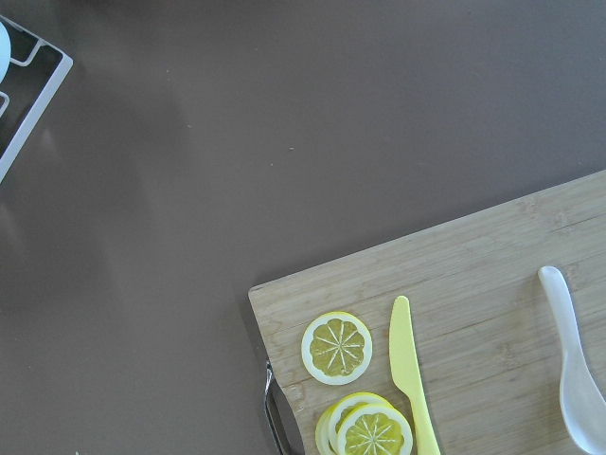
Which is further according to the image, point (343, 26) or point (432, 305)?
point (343, 26)

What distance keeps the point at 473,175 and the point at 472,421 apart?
20.4 centimetres

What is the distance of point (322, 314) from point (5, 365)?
275 mm

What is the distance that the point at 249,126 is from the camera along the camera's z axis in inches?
15.06

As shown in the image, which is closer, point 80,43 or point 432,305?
point 432,305

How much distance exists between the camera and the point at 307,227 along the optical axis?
1.243 feet

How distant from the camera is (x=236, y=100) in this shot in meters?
0.38

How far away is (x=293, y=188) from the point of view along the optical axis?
14.97 inches

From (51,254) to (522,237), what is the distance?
0.40 metres

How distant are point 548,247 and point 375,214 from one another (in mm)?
144

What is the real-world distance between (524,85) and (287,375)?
32.0 centimetres

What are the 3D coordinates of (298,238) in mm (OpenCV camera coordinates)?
(-4, 7, 378)

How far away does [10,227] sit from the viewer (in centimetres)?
37.9

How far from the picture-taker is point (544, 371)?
0.36 meters

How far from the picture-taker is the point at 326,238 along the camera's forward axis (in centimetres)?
37.8

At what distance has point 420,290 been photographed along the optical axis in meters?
0.36

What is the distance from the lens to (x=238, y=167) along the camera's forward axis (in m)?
0.38

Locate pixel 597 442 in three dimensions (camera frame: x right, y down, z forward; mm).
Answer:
(232, 167, 344)

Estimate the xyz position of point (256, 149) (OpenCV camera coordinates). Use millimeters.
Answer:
(-41, -70, 382)

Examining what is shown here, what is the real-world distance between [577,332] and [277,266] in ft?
0.81
